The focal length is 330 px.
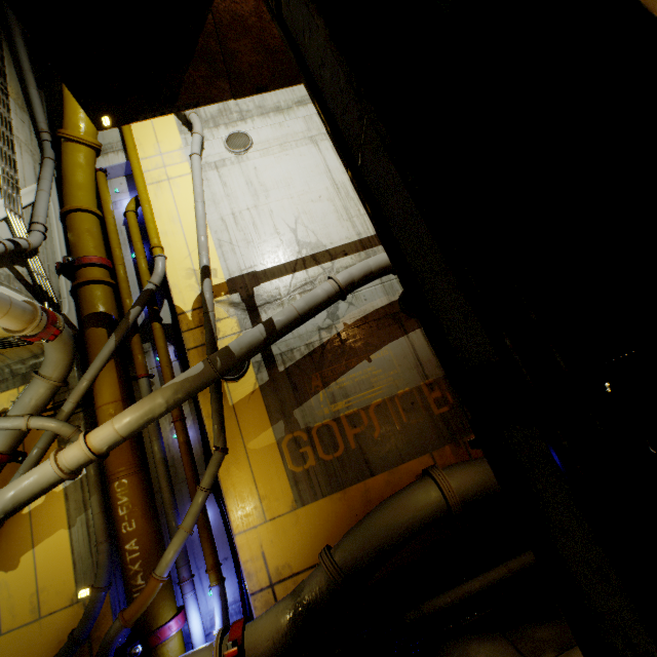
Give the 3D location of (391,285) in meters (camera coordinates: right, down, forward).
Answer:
(1.60, -1.08, 8.34)

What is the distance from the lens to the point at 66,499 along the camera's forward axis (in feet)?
21.7

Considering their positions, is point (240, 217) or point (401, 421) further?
point (240, 217)

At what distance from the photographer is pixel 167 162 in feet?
30.6

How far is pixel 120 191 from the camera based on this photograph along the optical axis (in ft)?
31.2

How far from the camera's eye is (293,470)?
6922 mm

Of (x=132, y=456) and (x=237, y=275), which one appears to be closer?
(x=132, y=456)

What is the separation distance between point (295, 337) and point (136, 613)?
5691 millimetres

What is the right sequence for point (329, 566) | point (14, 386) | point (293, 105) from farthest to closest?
point (293, 105) → point (14, 386) → point (329, 566)

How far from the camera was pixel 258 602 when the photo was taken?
20.3 feet

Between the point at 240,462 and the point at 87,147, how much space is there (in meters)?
9.09

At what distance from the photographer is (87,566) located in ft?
20.6

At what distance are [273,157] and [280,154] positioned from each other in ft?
0.77

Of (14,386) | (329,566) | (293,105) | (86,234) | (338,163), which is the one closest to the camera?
(329,566)

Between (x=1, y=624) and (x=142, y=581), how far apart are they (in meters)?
2.63

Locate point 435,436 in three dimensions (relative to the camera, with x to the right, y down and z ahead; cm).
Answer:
(236, 238, 723)

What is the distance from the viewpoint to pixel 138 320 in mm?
8312

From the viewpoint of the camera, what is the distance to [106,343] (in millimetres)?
7258

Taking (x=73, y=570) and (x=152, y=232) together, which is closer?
(x=73, y=570)

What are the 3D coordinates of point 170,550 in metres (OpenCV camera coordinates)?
(-2.83, 3.99, 5.90)

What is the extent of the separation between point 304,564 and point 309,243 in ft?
23.6

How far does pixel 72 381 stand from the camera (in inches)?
289

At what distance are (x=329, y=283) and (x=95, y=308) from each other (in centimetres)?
549
